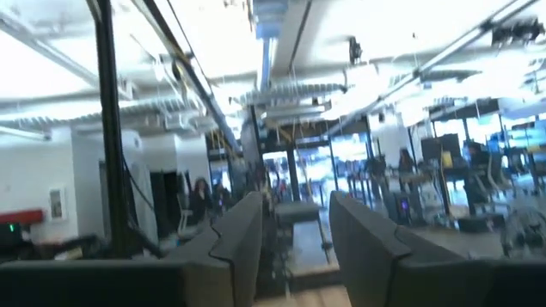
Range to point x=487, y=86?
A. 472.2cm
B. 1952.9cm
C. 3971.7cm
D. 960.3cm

A.

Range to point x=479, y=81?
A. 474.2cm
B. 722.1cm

A.

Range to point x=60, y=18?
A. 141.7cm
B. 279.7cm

B.

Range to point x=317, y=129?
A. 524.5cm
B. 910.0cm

A.

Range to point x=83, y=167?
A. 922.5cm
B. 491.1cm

B.

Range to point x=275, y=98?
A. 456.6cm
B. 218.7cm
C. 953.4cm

A.

